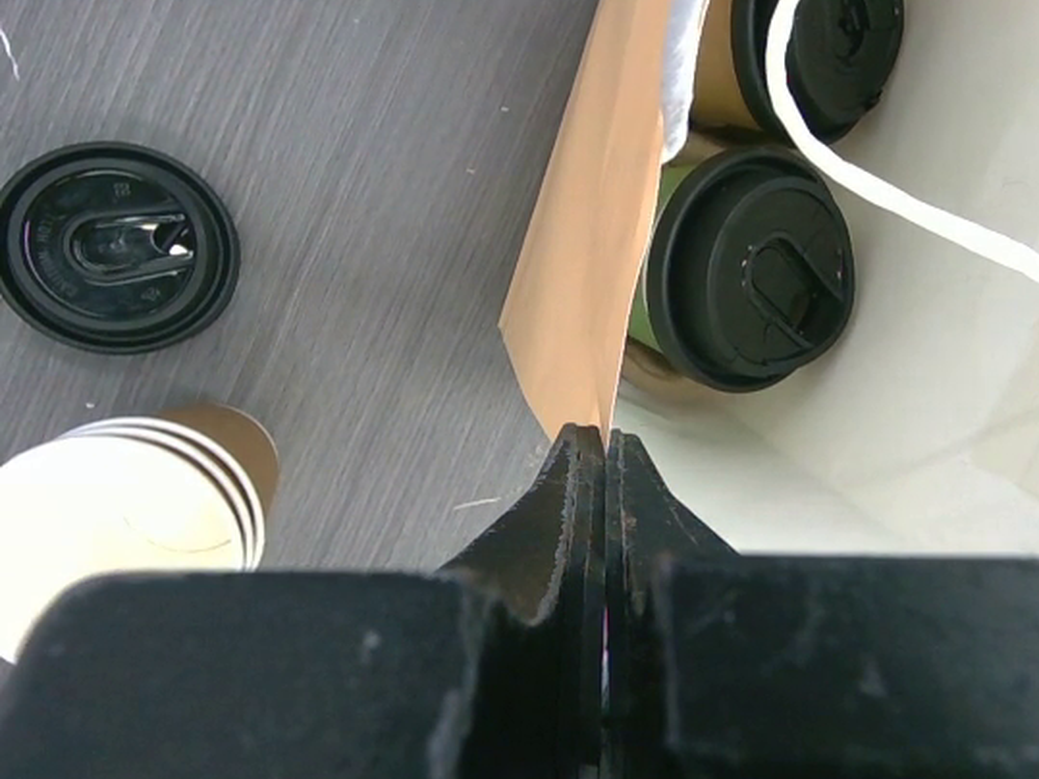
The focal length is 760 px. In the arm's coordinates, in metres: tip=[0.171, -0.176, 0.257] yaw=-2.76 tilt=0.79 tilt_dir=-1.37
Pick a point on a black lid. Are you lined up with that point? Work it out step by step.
Black lid: pixel (122, 243)
Going straight down, the gripper lands at: (517, 336)
Gap right in the picture: about -0.163 m
Gap up in the picture: about 0.044 m
Picture right, in the arm's axes = (cos(yaw), sin(yaw)) = (cos(-2.76), sin(-2.76)) = (-0.928, -0.372)
Picture up, in the arm's axes = (-sin(yaw), cos(yaw)) = (0.372, -0.928)
Move = gap right * picture right + gap up * picture up = -0.163 * (-0.928, -0.372) + 0.044 * (0.372, -0.928) = (0.168, 0.020) m
Goal = tip + move = (0.171, -0.176) + (0.168, 0.020) = (0.339, -0.156) m
Length of the move = sqrt(0.168^2 + 0.020^2) = 0.169 m
Lined up (within 0.02 m)? 0.169 >= 0.02, so no
